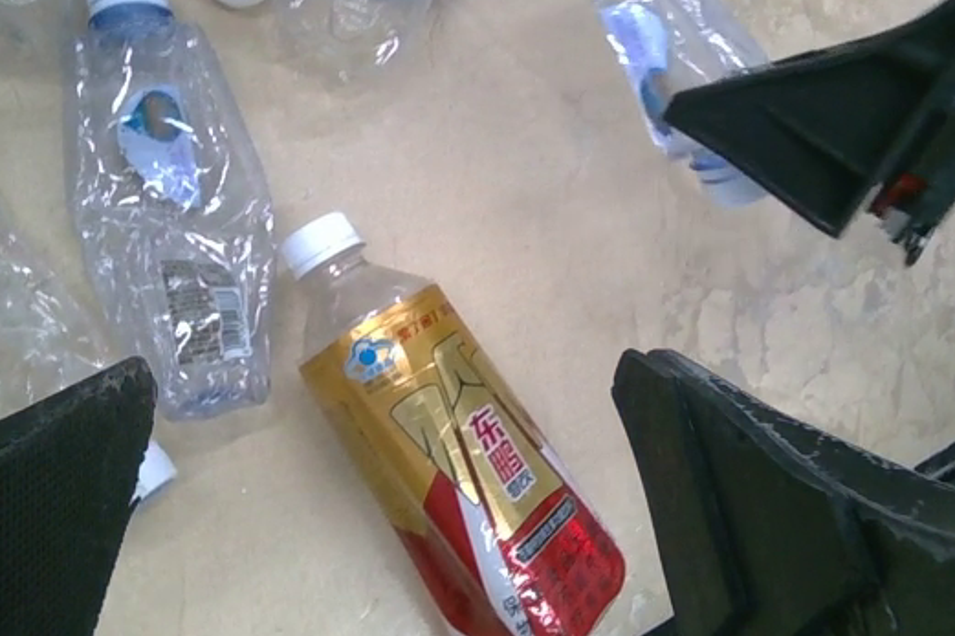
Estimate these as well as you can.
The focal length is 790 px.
Compared with the fingertips, the bottle near (x=510, y=548) sits off to the side by 3.1 centimeters to the right.
In the gripper's forward direction, the gap from the tips to the white cap near (x=327, y=237) measures 12.3 centimeters.
Laterally, the white cap near (x=327, y=237) lies away from the gripper tips by 3.7 centimeters to the left.
Along the gripper's pointing direction, the bottle near (x=510, y=548) lies ahead of the fingertips by 2.1 centimeters.
